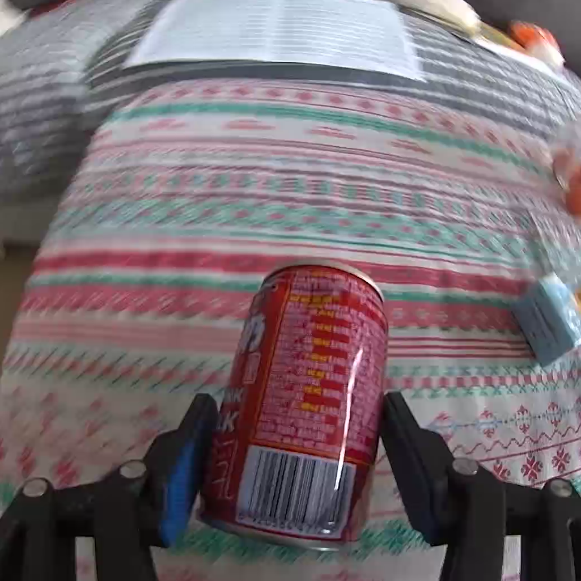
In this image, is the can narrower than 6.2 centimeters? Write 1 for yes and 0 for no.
1
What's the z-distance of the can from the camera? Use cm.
7.9 centimeters
